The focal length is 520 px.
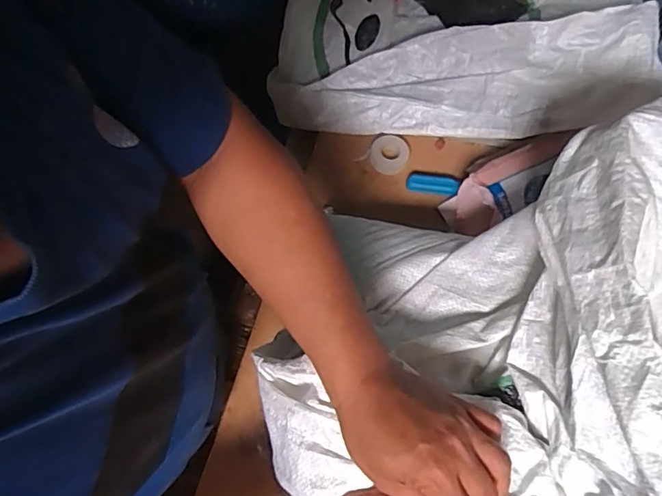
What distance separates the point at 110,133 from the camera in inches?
11.19

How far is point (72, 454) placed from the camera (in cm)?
27.9

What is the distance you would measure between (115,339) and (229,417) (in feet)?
0.93

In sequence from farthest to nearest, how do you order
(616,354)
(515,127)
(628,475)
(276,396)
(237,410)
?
1. (515,127)
2. (237,410)
3. (276,396)
4. (628,475)
5. (616,354)

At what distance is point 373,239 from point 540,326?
0.19m

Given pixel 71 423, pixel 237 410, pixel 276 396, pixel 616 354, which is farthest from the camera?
pixel 237 410

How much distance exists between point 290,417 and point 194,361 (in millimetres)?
93

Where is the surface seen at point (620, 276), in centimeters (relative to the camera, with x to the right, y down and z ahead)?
(17.6, 1.7, 31.9)

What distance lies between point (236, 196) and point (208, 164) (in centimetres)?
3.1

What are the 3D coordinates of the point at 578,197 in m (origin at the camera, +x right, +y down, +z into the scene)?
(0.173, -0.036, 0.365)

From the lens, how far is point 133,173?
0.30m

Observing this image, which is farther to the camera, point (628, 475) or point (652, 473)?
point (628, 475)

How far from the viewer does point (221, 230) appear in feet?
1.30

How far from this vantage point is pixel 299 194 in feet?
1.27

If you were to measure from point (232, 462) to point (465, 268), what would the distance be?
31.4 cm

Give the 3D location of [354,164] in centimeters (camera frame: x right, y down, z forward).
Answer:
(3.2, -11.3, 70.6)

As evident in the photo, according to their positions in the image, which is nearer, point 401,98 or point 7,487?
point 7,487

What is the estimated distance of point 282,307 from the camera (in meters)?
0.39

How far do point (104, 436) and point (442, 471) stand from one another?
0.21 m

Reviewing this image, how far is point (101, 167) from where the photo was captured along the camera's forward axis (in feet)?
0.89

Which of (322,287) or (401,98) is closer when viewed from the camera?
(322,287)

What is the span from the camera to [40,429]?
0.25m

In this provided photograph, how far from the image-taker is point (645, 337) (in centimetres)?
30.6
